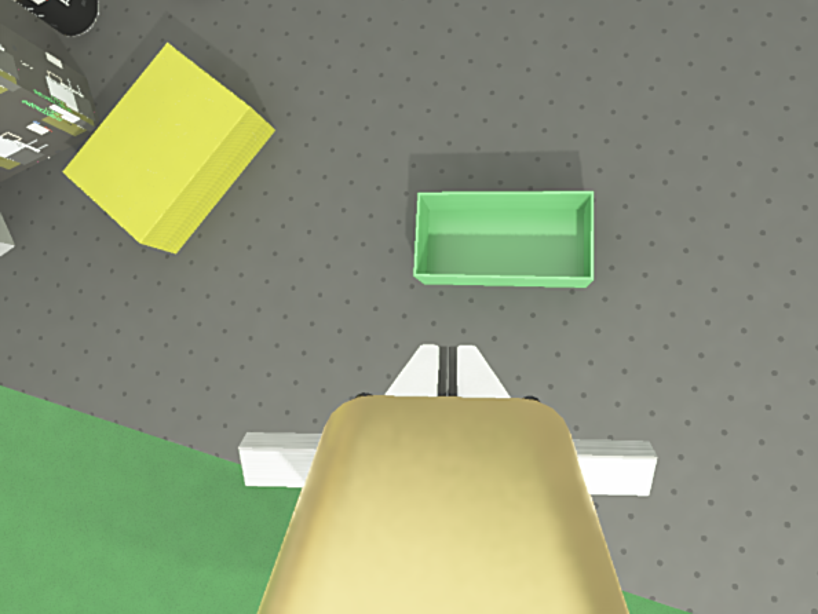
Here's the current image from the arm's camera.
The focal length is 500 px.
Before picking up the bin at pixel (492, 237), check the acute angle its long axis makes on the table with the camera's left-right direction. 3 deg
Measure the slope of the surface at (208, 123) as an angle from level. 0 deg
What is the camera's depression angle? 76 deg
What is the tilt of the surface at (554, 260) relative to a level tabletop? 0 deg
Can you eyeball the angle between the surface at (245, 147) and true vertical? 0 deg
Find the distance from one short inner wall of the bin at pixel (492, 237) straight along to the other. 5.1 inches
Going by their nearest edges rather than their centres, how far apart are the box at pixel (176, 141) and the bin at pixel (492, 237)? 6.5 inches
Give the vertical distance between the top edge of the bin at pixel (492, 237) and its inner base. 1.6 inches
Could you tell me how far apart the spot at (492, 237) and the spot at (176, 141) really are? 11.1 inches
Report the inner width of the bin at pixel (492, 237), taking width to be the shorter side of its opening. 2.5 inches
